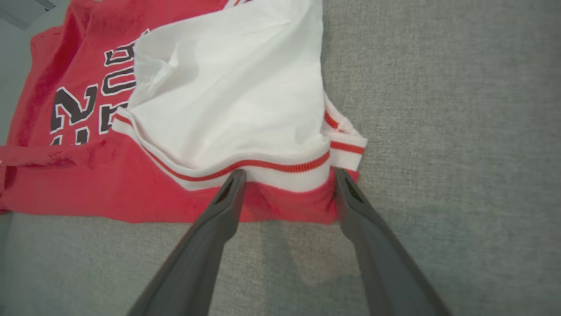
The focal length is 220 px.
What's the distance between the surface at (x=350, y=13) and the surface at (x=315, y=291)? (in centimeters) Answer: 16 centimeters
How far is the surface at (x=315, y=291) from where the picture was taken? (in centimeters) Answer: 11 centimeters
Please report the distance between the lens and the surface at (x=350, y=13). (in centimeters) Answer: 13 centimeters
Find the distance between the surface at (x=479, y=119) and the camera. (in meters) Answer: 0.10 meters
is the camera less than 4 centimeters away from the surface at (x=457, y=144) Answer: No
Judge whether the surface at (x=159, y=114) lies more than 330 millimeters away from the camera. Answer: No
